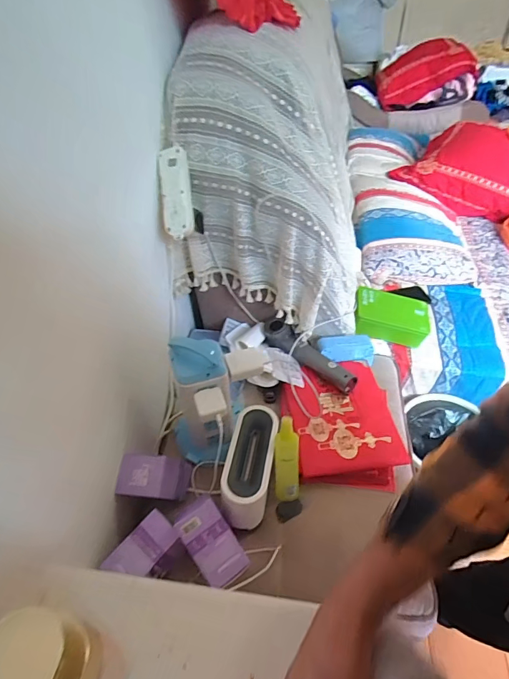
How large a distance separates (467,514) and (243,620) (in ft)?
0.96

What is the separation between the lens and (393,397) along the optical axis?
1001 mm

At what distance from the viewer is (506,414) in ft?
1.08

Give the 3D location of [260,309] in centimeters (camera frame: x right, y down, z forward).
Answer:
(1.7, -7.8, 107.8)

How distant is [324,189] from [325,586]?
0.82 meters

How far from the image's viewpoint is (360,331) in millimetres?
1121

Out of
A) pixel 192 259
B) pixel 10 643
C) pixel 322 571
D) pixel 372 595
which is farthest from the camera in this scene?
pixel 192 259

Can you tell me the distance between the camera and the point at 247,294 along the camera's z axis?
1.00m

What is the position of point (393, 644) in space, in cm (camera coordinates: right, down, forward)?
(11.4, 25.0, 32.9)

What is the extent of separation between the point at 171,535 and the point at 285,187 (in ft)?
2.29

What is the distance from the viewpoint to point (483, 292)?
1316mm

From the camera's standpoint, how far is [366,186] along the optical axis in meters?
1.61

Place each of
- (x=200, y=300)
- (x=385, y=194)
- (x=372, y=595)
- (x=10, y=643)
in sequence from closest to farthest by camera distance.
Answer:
(x=372, y=595) → (x=10, y=643) → (x=200, y=300) → (x=385, y=194)

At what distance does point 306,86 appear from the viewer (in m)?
0.86

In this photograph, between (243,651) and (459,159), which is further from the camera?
(459,159)

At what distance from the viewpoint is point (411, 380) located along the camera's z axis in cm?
118.5

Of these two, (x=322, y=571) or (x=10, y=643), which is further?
(x=322, y=571)

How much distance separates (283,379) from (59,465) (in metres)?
0.54

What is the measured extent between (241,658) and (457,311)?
3.688 feet

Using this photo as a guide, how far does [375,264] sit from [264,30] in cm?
73.2

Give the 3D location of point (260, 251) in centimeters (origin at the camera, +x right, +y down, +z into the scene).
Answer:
(1.4, -20.4, 94.4)

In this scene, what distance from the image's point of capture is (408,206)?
4.852 ft

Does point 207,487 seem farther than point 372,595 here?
Yes
